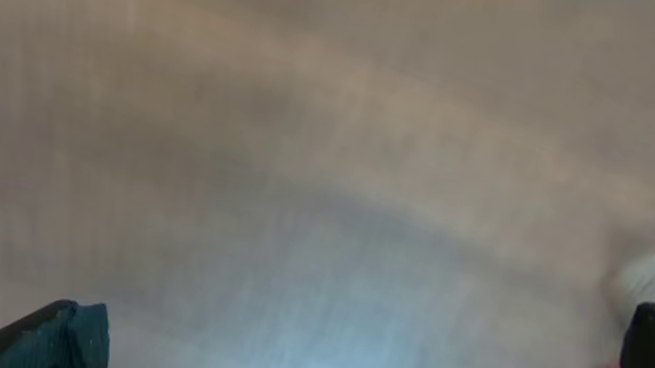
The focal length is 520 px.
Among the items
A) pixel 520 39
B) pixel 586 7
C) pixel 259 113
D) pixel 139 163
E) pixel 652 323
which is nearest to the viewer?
pixel 652 323

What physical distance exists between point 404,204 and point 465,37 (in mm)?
110

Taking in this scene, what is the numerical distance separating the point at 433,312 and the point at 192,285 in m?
0.080

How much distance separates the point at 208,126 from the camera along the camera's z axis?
0.191 metres

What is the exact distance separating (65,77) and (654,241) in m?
0.247

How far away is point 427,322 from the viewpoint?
17.8cm

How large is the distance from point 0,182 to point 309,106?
0.108 meters

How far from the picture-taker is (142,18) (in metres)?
0.208

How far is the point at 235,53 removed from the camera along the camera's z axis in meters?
0.212

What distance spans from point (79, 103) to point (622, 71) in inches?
10.80

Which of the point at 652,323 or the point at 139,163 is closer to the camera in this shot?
the point at 652,323

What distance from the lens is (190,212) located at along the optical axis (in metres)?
0.173

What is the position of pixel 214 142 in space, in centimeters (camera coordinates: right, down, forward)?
(-4.0, -1.5, 18.9)

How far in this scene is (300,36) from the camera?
0.745 feet

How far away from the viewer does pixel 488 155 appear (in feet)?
0.731

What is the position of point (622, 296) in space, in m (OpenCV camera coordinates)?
(0.117, 0.045, 0.206)

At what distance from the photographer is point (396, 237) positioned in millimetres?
190

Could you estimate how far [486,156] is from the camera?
0.222m

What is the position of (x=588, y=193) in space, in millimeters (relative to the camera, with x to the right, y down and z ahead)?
(116, 4, 228)

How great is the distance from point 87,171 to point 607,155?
224 mm

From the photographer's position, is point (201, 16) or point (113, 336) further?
point (201, 16)

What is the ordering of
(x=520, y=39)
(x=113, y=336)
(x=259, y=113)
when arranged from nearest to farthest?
(x=113, y=336)
(x=259, y=113)
(x=520, y=39)
